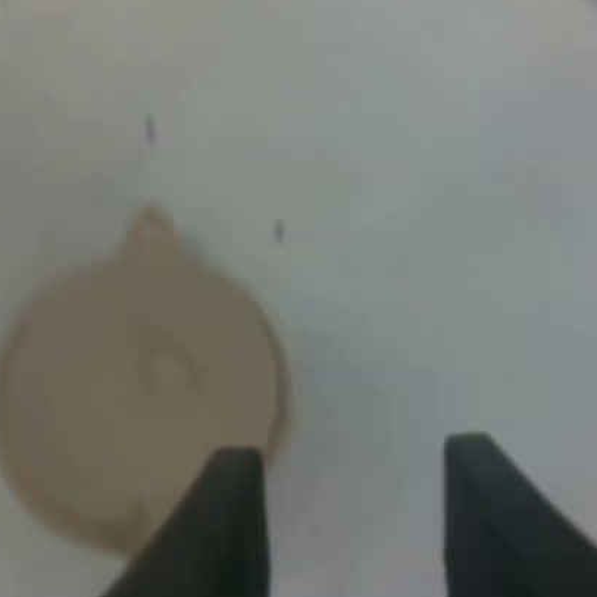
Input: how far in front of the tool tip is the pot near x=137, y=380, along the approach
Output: 193 mm.
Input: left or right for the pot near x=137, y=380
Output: Left.
